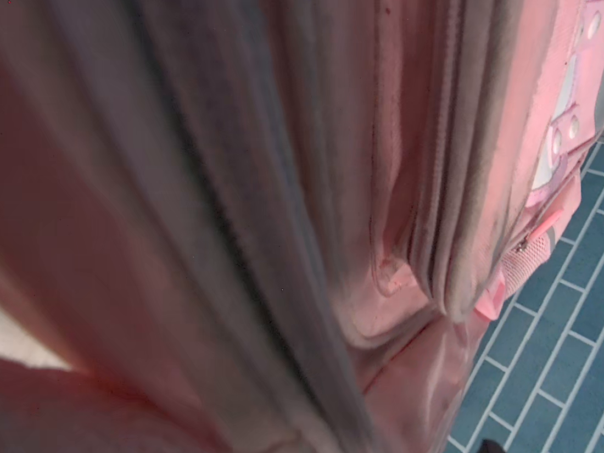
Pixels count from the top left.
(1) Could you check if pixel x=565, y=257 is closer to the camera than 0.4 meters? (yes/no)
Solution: no
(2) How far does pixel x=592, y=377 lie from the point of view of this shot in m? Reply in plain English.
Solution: About 0.437 meters from the camera.
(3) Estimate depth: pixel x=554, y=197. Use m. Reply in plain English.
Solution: Depth: 0.243 meters.
